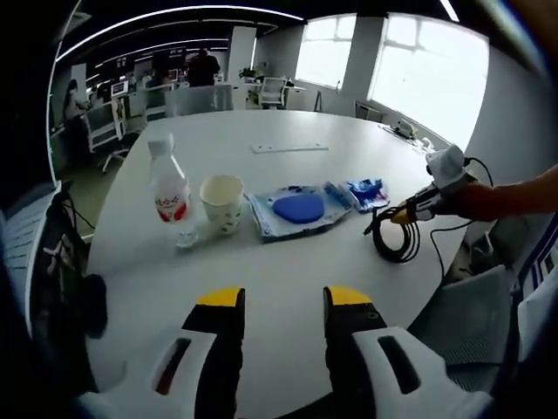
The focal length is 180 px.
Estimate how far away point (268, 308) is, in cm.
21.7
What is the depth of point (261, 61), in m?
4.69
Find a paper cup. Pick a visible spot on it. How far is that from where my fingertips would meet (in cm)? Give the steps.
Where the fingertips would meet: at (281, 279), depth ≈ 12.4 cm
Paper cup: at (221, 191), depth ≈ 29.2 cm
Ahead = object depth - fingertip depth = 29.2 - 12.4 = 16.8 cm
Right of the fingertips ≈ -10.1 cm
Down from the fingertips ≈ -7.8 cm
Distance = √(ahead² + right² + down²) = √(16.8² + (-10.1)² + (-7.8)²) = 21.1 cm
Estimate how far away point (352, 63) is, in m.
2.33
